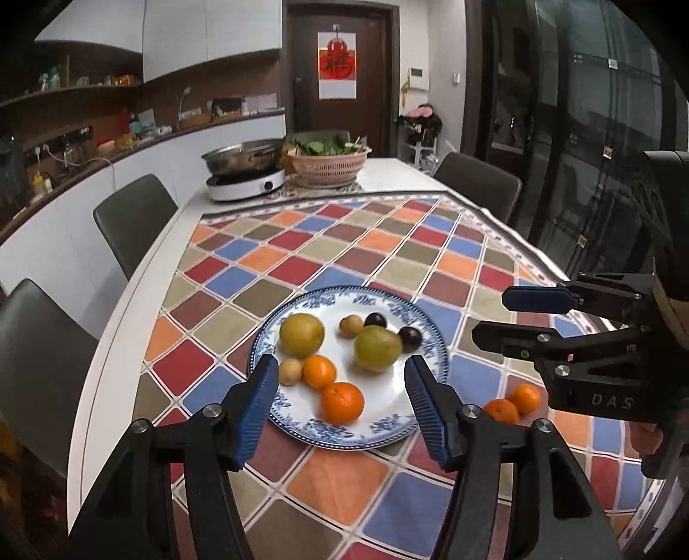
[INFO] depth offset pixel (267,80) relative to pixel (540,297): 1330mm
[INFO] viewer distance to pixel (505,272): 413mm
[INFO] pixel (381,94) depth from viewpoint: 1874mm
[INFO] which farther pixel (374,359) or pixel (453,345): pixel (453,345)
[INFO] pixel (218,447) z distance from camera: 64mm
